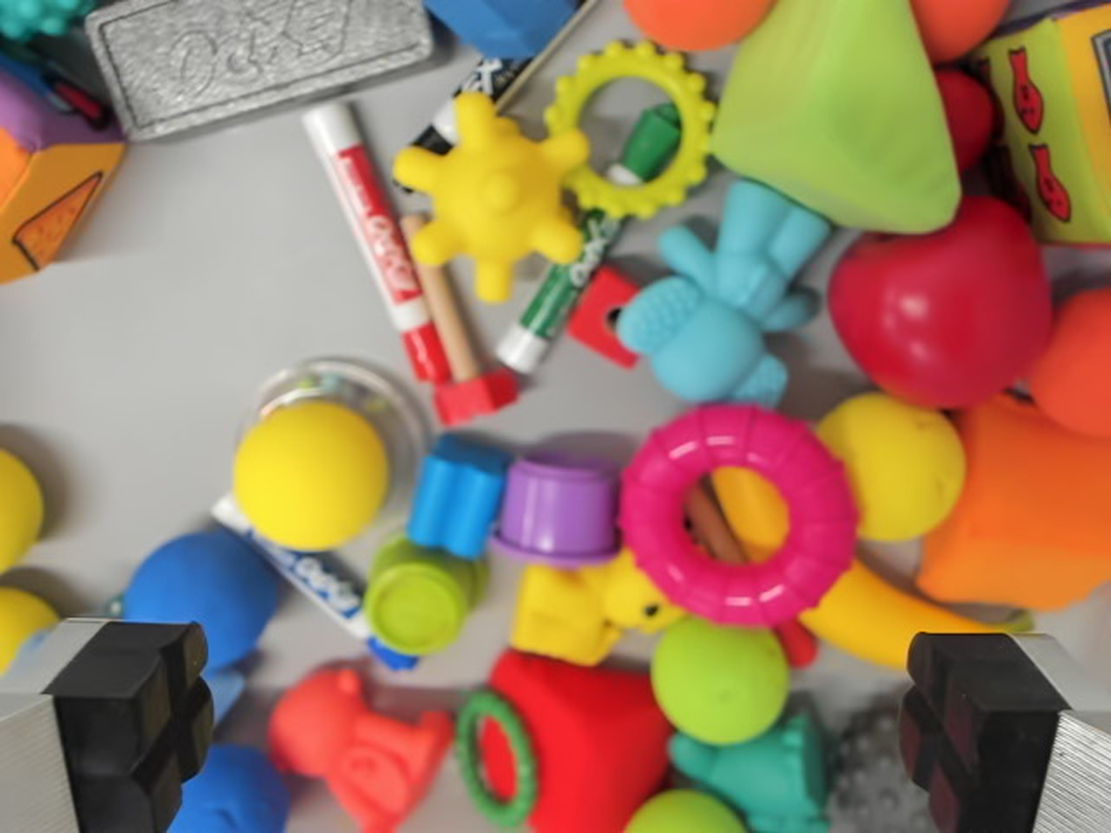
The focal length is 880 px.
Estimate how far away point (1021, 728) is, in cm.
9.1
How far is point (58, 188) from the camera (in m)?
0.339
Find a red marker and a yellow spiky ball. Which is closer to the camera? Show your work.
Red marker: at (379, 240), depth ≈ 36.5 cm
Yellow spiky ball: at (495, 191), depth ≈ 30.6 cm
Comparison: 30.6 < 36.5
Closer: yellow spiky ball
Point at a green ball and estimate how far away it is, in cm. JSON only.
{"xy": [719, 681], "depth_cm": 37.9}
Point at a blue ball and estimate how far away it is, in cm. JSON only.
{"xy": [203, 596], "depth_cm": 37.8}
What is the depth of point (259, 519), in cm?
35.9
